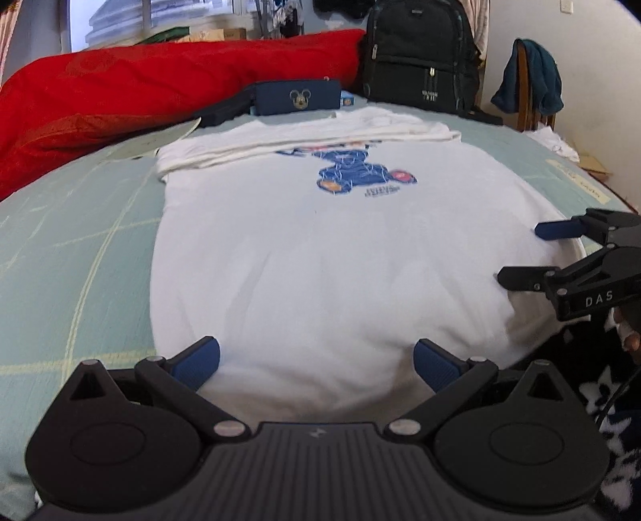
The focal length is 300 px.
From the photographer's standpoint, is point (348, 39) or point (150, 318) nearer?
point (150, 318)

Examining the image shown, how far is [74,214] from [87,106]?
0.479m

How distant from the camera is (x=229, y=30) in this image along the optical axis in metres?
1.390

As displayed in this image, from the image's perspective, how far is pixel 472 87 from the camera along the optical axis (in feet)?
2.168

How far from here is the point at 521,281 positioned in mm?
177

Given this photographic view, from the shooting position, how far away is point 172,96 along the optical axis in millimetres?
579

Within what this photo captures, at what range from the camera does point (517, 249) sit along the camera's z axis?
0.213 metres

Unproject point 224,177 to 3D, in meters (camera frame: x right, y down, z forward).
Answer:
(-0.098, -0.099, 0.298)

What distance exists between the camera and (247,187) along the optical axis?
0.906 ft

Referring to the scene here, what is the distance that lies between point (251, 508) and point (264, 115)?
682 mm

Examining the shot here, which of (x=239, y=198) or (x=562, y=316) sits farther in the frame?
(x=239, y=198)

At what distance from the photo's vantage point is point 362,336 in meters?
0.154

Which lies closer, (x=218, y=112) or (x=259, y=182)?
(x=259, y=182)

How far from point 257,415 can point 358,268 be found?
0.108m

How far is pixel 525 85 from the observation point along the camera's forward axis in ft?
2.965

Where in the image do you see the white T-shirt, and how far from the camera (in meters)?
(321,257), 0.196 meters

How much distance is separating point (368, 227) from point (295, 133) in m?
0.256

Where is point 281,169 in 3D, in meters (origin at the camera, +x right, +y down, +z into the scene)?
(-0.040, -0.110, 0.310)
